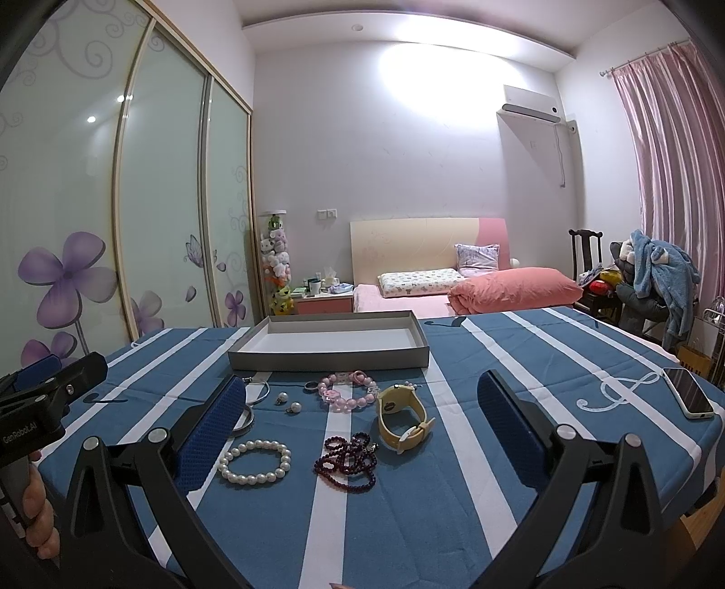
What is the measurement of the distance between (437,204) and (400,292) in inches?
38.29

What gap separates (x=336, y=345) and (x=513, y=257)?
2549 mm

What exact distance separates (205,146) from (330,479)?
1.932 m

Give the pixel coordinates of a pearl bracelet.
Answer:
[255,462]

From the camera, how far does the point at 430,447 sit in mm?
241

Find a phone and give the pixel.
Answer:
[689,398]

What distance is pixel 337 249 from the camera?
2473mm

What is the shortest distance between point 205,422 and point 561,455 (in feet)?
0.342

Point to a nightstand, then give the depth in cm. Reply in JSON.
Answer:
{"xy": [324, 299], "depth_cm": 219.4}

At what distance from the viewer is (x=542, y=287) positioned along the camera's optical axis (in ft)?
4.080

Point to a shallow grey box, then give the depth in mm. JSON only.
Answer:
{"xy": [326, 358], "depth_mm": 411}

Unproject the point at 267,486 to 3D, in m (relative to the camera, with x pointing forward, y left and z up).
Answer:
(0.198, 0.085, -0.173)

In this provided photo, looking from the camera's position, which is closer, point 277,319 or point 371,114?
point 277,319

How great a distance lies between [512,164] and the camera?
231.1 cm

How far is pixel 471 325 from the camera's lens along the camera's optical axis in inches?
22.37

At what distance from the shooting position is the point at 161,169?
1079 millimetres

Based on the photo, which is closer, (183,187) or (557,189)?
(183,187)

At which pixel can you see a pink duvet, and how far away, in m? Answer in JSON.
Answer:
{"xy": [512, 283], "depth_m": 1.300}

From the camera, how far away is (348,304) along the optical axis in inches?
86.45

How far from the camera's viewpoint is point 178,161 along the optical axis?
3.989 ft

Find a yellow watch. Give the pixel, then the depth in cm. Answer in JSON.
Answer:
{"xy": [403, 419], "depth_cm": 29.2}

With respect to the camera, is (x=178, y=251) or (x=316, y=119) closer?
(x=178, y=251)

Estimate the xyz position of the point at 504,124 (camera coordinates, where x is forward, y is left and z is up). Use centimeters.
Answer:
(222.2, -146.6, 174.5)
